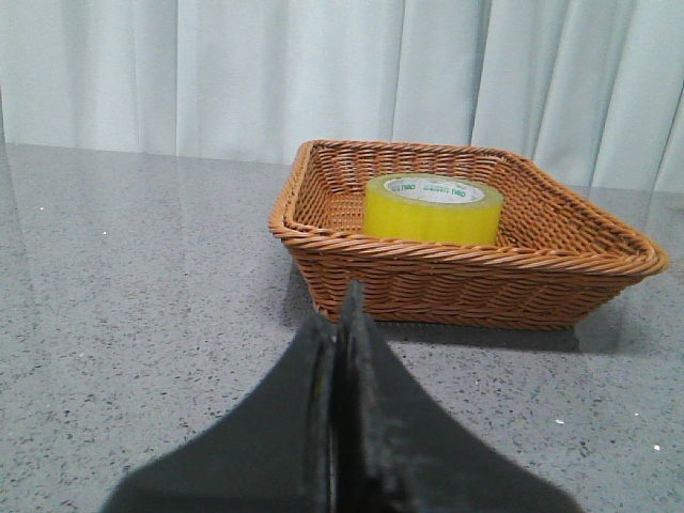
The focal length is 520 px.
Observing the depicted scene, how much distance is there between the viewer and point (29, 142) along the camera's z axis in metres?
0.776

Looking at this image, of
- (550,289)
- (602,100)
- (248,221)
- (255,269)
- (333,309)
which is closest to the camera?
(550,289)

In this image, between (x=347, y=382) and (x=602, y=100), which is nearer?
(x=347, y=382)

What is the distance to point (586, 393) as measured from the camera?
0.944 feet

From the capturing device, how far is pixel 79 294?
355 millimetres

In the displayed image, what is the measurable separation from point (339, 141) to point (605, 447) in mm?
430

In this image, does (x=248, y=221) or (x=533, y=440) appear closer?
(x=533, y=440)

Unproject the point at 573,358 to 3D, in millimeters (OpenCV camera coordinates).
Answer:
(140, 77, 321)

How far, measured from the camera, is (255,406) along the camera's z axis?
0.079 m

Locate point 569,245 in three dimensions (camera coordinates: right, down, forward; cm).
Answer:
(17.3, 1.0, 40.3)

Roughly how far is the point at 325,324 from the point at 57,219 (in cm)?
46.0

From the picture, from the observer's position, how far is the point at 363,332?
0.102 metres

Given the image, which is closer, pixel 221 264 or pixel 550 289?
pixel 550 289

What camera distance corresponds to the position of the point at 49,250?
0.423 m

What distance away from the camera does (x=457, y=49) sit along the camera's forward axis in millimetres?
725

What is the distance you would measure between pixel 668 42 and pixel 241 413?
0.839 meters

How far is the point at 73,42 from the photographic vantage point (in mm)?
723

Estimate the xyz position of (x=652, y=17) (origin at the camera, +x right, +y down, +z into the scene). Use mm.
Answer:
(418, -291, 712)

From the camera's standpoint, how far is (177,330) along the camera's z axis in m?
0.319

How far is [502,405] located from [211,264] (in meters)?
0.244

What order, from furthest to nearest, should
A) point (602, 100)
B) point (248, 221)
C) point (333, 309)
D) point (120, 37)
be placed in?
1. point (602, 100)
2. point (120, 37)
3. point (248, 221)
4. point (333, 309)

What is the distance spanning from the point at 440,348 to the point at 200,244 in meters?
0.237

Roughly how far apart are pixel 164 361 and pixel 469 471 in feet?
0.843
